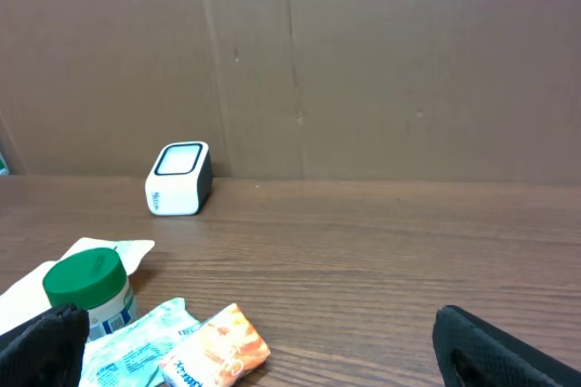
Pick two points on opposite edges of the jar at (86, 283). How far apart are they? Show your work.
Actual size ≈ 7.9 cm
Endpoints: (74, 255), (107, 333)
Size in the image = √((107 − 74)² + (333 − 255)²) = 85 px
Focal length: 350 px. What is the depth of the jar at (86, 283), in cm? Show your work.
Distance from the camera = focal length × actual size / size in the image = 350 × 7.9 / 85 = 32.5 cm
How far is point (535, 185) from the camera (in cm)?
52.8
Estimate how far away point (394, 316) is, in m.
0.332
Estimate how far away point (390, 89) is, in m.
0.544
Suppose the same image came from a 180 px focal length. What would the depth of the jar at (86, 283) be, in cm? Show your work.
Distance from the camera = focal length × actual size / size in the image = 180 × 7.9 / 85 = 16.7 cm
